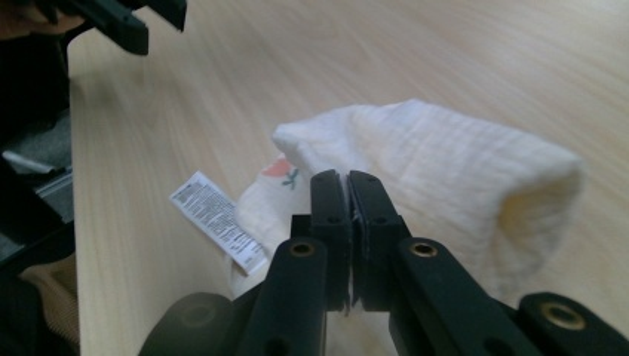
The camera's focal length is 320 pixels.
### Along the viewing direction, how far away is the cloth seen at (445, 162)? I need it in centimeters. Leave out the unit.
13.8

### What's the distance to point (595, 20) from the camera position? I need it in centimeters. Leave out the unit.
25.1

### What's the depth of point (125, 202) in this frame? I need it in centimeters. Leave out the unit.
23.2

